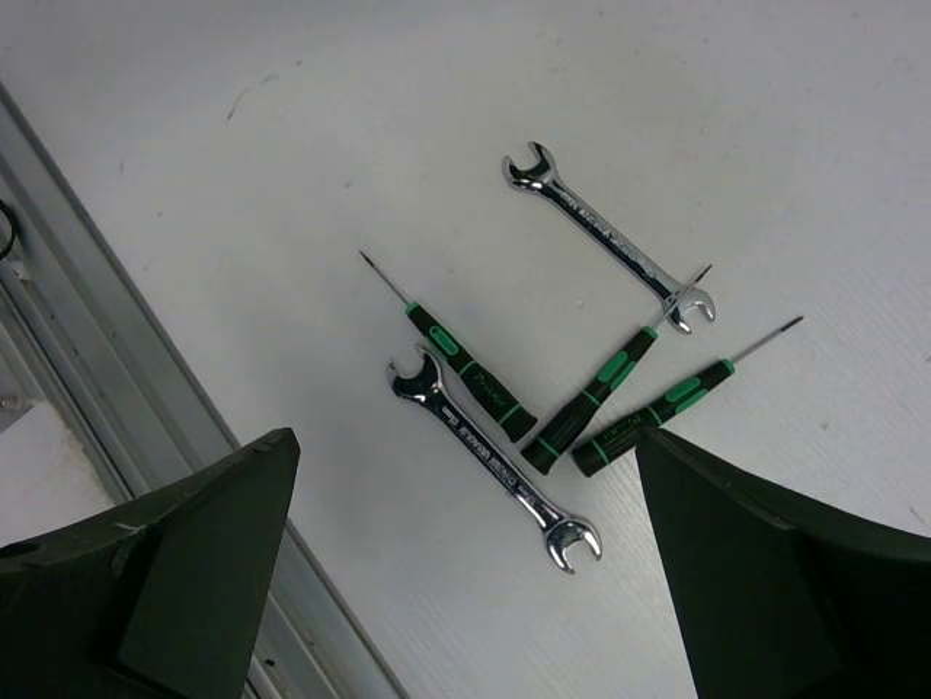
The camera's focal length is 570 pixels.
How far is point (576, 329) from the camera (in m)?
0.322
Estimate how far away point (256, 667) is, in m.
0.326
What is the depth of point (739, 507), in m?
0.093
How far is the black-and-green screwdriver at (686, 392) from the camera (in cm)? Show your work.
Real size ≈ 14.6 cm
Opposite edges: (578, 465), (801, 316)
Apparent size = √((801 - 578)² + (465 - 316)²) = 268 px
Distance = focal length · real size / apparent size = 570 · 14.6 / 268 = 31.1 cm
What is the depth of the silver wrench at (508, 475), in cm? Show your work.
Real size ≈ 12.6 cm
Opposite edges: (416, 375), (572, 544)
Apparent size = √((572 - 416)² + (544 - 375)²) = 230 px
Distance = focal length · real size / apparent size = 570 · 12.6 / 230 = 31.2 cm
